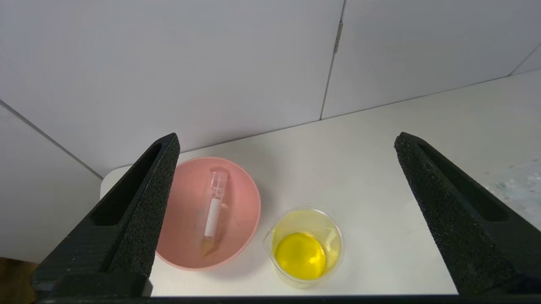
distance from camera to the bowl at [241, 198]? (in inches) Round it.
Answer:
16 inches
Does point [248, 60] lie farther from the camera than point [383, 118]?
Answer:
no
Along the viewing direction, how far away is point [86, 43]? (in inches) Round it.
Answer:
10 inches
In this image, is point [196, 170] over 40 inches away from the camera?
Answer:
no
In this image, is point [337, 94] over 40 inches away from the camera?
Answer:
no
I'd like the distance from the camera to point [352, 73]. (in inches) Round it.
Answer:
16 inches
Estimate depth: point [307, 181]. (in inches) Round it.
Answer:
18 inches
